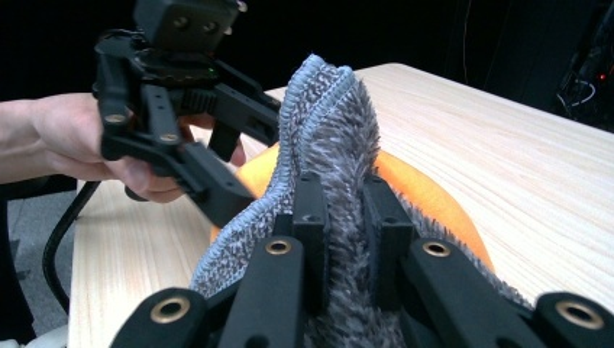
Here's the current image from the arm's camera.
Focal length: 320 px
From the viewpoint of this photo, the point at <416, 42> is 1323 millimeters away.
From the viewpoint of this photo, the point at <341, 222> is 85 millimeters away.
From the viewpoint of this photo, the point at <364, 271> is 80 millimeters away.
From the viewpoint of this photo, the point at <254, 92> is 207 millimeters away.
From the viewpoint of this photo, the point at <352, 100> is 95 millimeters away.
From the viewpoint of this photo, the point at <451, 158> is 364 millimeters away.
